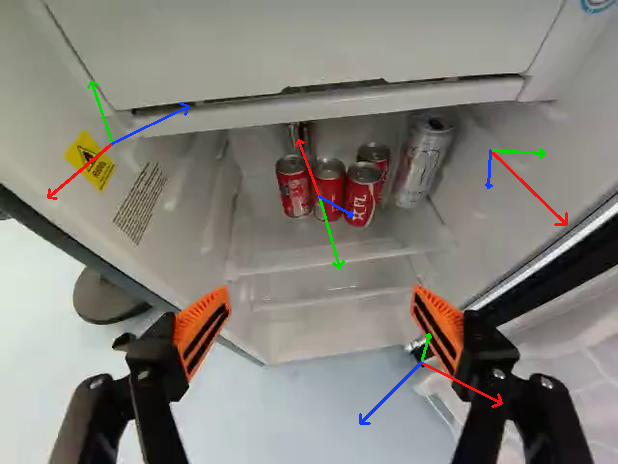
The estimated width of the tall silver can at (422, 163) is six centimetres.
